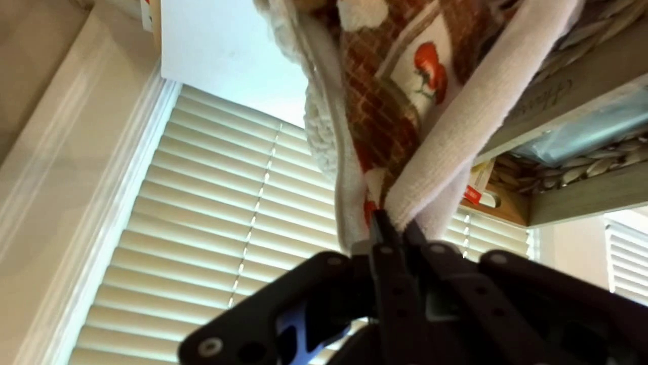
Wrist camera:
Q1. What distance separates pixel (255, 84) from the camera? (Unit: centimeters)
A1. 42.5

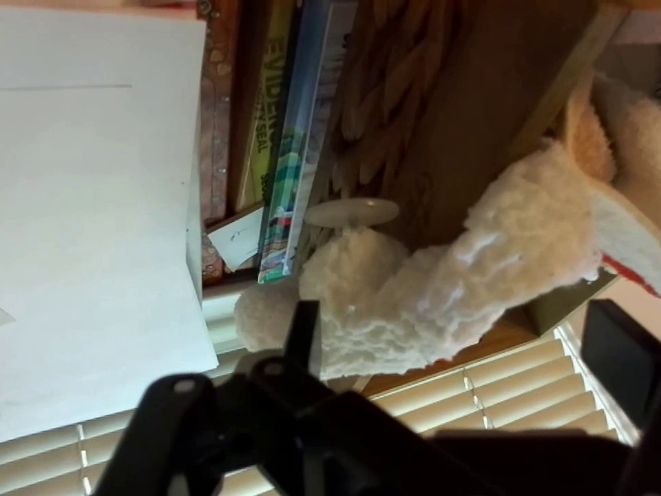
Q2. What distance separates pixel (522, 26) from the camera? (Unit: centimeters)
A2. 13.8

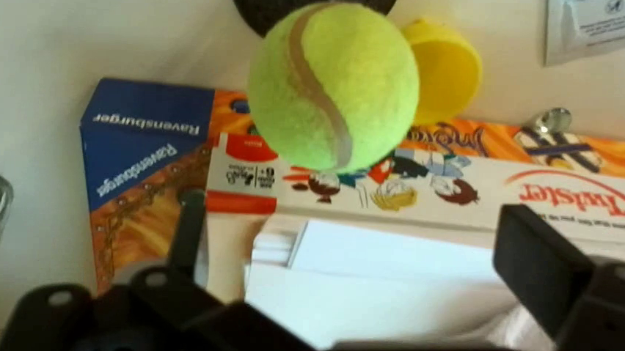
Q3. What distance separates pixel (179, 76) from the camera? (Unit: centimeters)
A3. 32.4

